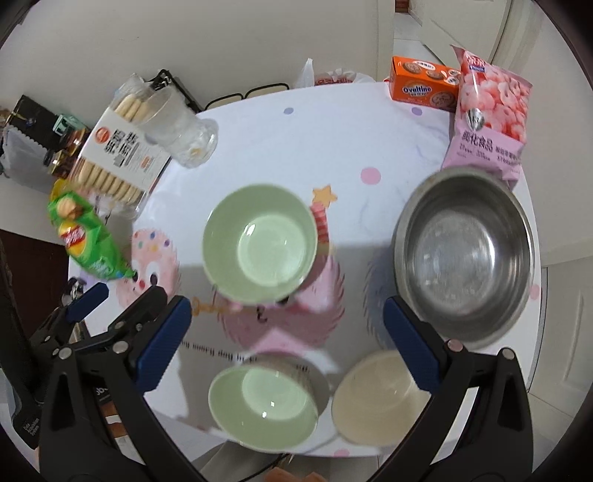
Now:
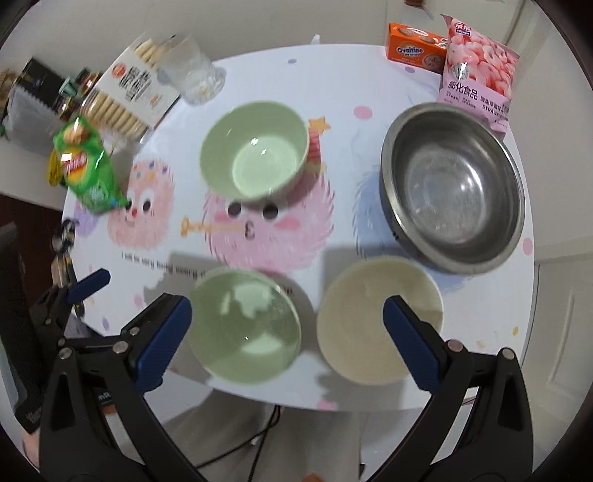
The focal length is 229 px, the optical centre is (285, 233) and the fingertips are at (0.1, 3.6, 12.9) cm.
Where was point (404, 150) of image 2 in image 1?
[416, 225]
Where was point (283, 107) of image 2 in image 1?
[283, 190]
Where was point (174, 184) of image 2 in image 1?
[178, 260]
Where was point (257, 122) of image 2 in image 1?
[258, 203]
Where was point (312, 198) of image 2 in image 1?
[322, 281]
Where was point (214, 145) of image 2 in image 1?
[216, 232]
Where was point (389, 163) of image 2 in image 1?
[402, 245]
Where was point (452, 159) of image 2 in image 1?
[465, 223]
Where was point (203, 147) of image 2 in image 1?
[204, 234]
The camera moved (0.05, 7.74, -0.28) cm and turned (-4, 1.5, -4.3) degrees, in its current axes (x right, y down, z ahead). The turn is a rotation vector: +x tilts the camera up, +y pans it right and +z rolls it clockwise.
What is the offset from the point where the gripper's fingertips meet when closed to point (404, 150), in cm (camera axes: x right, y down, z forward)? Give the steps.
Same point in image 1: (416, 225)
Lens distortion: too large to triangulate
Depth ≈ 21.0 cm
Right of the camera ≈ 12.7 cm
Down from the camera ≈ -8.9 cm
Offset = (right, down, depth) − fingertips = (12.7, -8.9, 21.0) − (0.1, 3.6, 12.9) = (12.6, -12.5, 8.1) cm
Between the fingers? no
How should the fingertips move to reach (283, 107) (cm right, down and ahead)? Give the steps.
Same point in image 1: (283, 190)
Lens distortion: too large to triangulate
Depth ≈ 21.1 cm
Right of the camera ≈ -0.2 cm
Down from the camera ≈ -13.0 cm
Offset = (right, down, depth) − fingertips = (-0.2, -13.0, 21.1) − (0.1, 3.6, 12.9) = (-0.3, -16.6, 8.2) cm
Between the fingers? no
